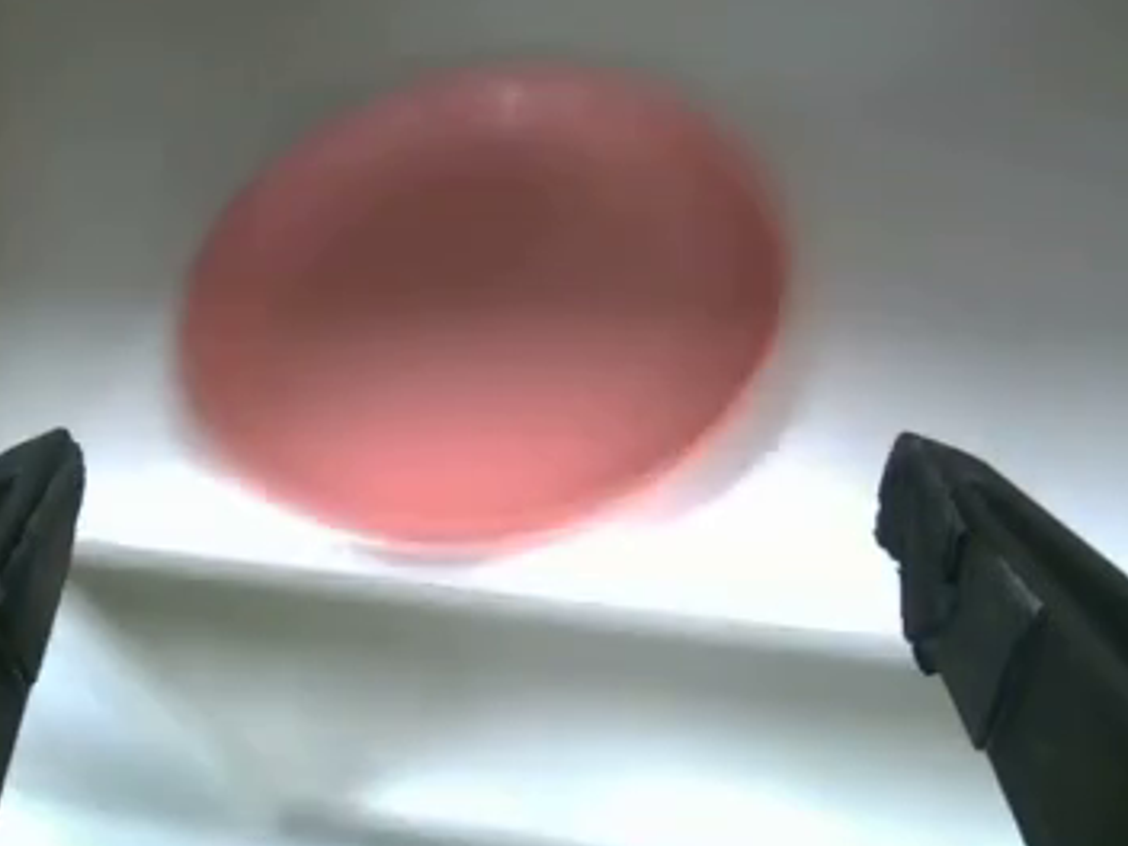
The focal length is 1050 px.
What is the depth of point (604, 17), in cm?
33.4
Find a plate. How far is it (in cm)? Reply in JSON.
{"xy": [485, 299], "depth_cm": 27.9}
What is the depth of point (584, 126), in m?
0.29
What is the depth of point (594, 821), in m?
0.49
